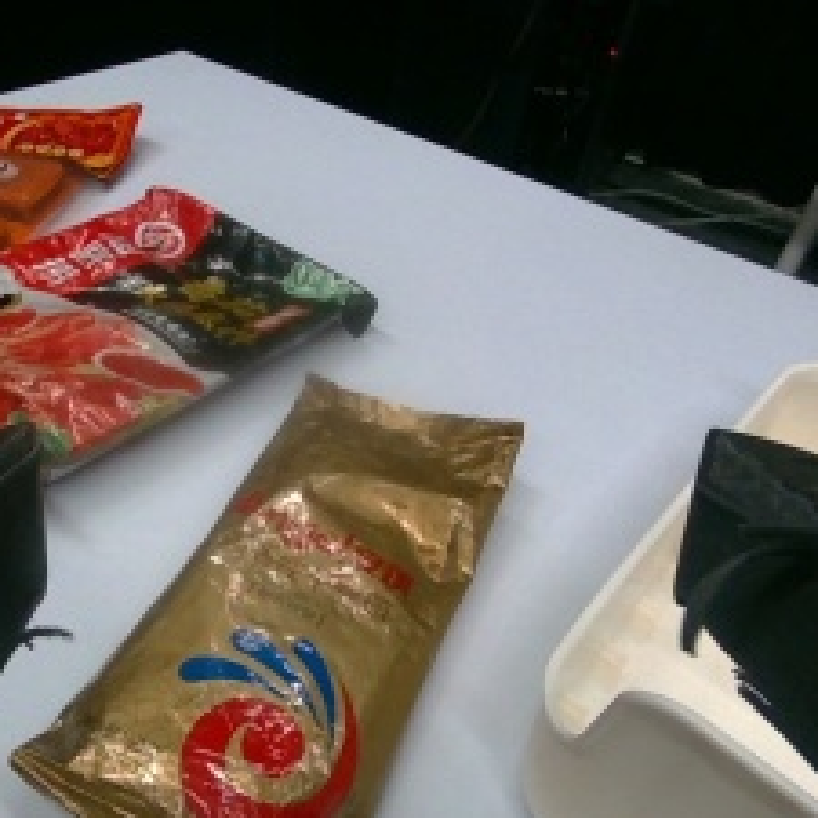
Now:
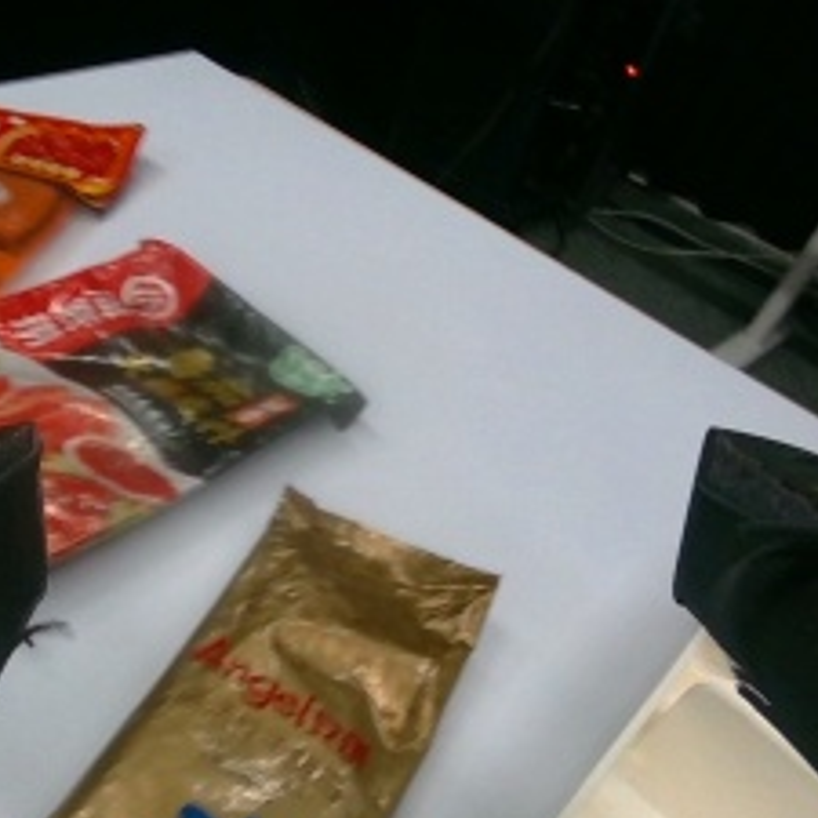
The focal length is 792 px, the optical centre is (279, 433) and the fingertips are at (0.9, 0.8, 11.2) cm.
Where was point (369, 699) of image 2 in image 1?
[407, 537]
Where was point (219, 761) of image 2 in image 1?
[265, 594]
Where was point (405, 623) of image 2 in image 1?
[436, 474]
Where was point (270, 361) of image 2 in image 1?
[281, 278]
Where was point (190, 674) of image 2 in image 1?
[231, 523]
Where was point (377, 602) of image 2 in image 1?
[407, 459]
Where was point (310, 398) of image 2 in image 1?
[323, 302]
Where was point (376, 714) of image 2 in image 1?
[416, 549]
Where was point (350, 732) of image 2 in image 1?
[392, 564]
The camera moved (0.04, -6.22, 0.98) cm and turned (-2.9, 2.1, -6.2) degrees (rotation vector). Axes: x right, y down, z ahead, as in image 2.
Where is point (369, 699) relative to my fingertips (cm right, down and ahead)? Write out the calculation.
Same point in image 1: (407, 537)
Lens distortion: small
With the camera's turn undone = (407, 537) rotated by (2.9, -2.1, 6.2) degrees = (367, 508)
Parallax in y = 508 - 699 = -191 px
Pixels from centre = 508 - 433 = 75 px
Depth = (focal length * move down - pixels from centre * move ahead) / parallax = (792 * (-6.22) - 75 * 0.98) / (-191) = (-4926.24 - 73.5) / (-191) = -4999.74 / (-191) = 26.2 cm
Right of the camera = (x - centre x) * depth / focal length = (369 - 279) * 26.2 / 792 = 3.0 cm
Down from the camera = (y - centre y) * depth / focal length = (699 - 433) * 26.2 / 792 = 8.8 cm
Offset = (right, down, depth) - fingertips = (3.0, 8.8, 26.2) - (0.9, 0.8, 11.2) = (2.1, 8.0, 15.0) cm
Would closing now pinch that exact spot? no
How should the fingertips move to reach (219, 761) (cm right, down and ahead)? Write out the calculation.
Same point in image 1: (265, 594)
Lens distortion: small
With the camera's turn undone = (265, 594) rotated by (2.9, -2.1, 6.2) degrees = (221, 549)
Parallax in y = 549 - 761 = -212 px
Pixels from centre = 549 - 433 = 116 px
Depth = (focal length * move down - pixels from centre * move ahead) / parallax = (792 * (-6.22) - 116 * 0.98) / (-212) = (-4926.24 - 113.68) / (-212) = -5039.92 / (-212) = 23.8 cm
Right of the camera = (x - centre x) * depth / focal length = (219 - 279) * 23.8 / 792 = -1.8 cm
Down from the camera = (y - centre y) * depth / focal length = (761 - 433) * 23.8 / 792 = 9.9 cm
Offset = (right, down, depth) - fingertips = (-1.8, 9.9, 23.8) - (0.9, 0.8, 11.2) = (-2.7, 9.1, 12.6) cm
Would closing now pinch that exact spot? no
